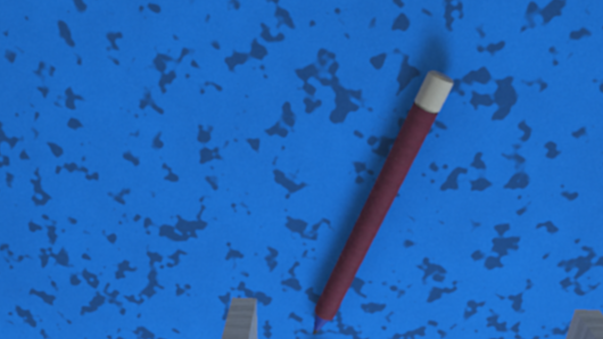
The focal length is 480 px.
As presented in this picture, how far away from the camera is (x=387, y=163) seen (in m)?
0.194

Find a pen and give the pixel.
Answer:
(383, 193)

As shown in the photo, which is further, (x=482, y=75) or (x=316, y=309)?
(x=316, y=309)

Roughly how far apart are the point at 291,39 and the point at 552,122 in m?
0.107

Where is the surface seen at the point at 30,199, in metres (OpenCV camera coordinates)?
(-0.126, 0.014, 0.227)

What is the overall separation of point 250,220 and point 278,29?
85mm

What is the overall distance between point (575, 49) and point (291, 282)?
15.5 cm

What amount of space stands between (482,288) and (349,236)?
0.070 meters

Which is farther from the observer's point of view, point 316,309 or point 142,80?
point 316,309

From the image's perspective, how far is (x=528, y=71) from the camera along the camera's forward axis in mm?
182

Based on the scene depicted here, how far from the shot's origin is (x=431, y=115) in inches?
7.18

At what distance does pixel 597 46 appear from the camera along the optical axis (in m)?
0.176

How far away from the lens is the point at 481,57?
7.15 inches

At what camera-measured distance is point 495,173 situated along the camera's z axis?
7.85 inches

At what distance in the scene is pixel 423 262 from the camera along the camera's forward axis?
22.0 cm

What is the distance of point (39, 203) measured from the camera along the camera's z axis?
227 mm

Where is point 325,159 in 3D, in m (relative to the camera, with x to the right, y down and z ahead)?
(0.010, -0.004, 0.205)
